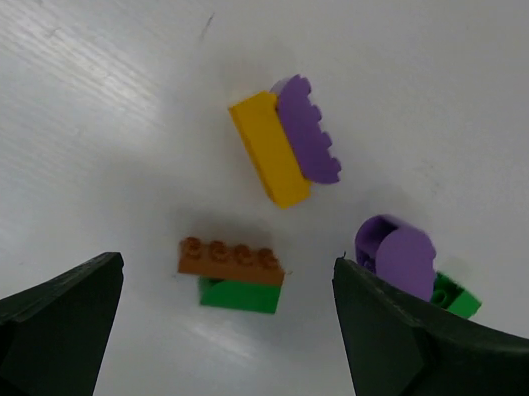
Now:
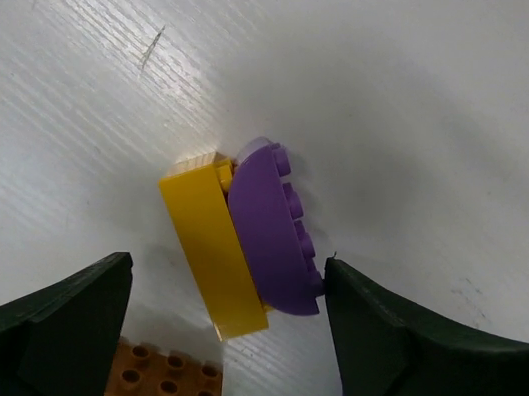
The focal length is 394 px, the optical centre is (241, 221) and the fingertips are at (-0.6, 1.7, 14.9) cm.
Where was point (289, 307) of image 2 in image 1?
[322, 179]
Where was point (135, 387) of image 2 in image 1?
[224, 257]
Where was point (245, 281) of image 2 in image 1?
[294, 166]
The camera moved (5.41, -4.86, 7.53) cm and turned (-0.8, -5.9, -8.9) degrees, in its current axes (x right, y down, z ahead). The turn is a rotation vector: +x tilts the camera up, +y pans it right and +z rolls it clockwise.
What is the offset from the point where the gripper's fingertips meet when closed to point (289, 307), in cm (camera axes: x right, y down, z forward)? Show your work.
Match in image 1: (322, 179)
Lens distortion: small
Without the rotation = (322, 179) rotated by (0.8, 5.9, 8.9) degrees = (372, 189)
Parallax in y = 189 - 307 = -118 px
Pixels from centre = 189 - 221 = -32 px
Depth = (focal length * move down - pixels from centre * move ahead) / parallax = (394 * (-4.86) - (-32) * 7.53) / (-118) = (-1914.84 - (-240.96)) / (-118) = -1673.88 / (-118) = 14.2 cm
Right of the camera = (x - centre x) * depth / focal length = (289 - 241) * 14.2 / 394 = 1.7 cm
Down from the camera = (y - centre y) * depth / focal length = (307 - 221) * 14.2 / 394 = 3.1 cm
Offset = (right, down, depth) - fingertips = (1.7, 3.1, 14.2) - (-0.6, 1.7, 14.9) = (2.3, 1.4, -0.7) cm
Between the fingers? maybe
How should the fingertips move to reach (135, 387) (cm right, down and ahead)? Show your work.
Match in image 1: (224, 257)
Lens distortion: small
Without the rotation = (224, 257) rotated by (0.8, 5.9, 8.9) degrees = (260, 252)
Parallax in y = 252 - 387 = -135 px
Pixels from centre = 252 - 221 = 31 px
Depth = (focal length * move down - pixels from centre * move ahead) / parallax = (394 * (-4.86) - 31 * 7.53) / (-135) = (-1914.84 - 233.43) / (-135) = -2148.27 / (-135) = 15.9 cm
Right of the camera = (x - centre x) * depth / focal length = (135 - 241) * 15.9 / 394 = -4.3 cm
Down from the camera = (y - centre y) * depth / focal length = (387 - 221) * 15.9 / 394 = 6.7 cm
Offset = (right, down, depth) - fingertips = (-4.3, 6.7, 15.9) - (-0.6, 1.7, 14.9) = (-3.7, 5.0, 1.0) cm
Between the fingers? no
